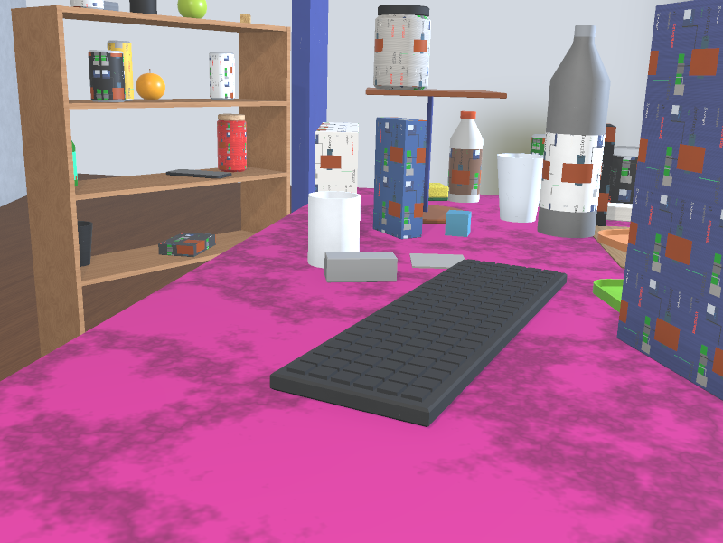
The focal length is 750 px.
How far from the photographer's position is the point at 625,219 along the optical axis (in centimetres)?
130.2

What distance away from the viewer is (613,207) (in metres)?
1.304

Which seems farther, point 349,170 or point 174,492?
point 349,170

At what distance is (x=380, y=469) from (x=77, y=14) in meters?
1.404

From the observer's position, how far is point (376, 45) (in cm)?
119.1

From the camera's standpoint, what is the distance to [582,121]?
43.28 inches

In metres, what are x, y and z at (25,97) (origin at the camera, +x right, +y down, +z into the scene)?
(-0.735, -0.381, 1.638)

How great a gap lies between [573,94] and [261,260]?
1.700 feet

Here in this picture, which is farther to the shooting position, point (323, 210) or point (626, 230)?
point (626, 230)

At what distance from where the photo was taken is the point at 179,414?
52.5 cm

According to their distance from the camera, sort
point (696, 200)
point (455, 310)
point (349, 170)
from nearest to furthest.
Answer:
1. point (696, 200)
2. point (455, 310)
3. point (349, 170)

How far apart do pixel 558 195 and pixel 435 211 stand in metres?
0.243

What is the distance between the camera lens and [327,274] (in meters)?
0.865

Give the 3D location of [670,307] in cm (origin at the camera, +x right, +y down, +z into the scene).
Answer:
(25.9, 3.0, 62.7)

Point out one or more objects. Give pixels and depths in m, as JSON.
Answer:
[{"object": "bottle", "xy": [465, 160], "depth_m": 1.434}, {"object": "mug", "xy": [333, 224], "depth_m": 0.916}, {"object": "cube", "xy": [457, 223], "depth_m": 1.137}, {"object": "tile", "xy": [435, 261], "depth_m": 0.975}]

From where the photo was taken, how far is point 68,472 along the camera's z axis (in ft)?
1.459

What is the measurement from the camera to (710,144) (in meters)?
0.572

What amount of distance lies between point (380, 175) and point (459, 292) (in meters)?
0.407
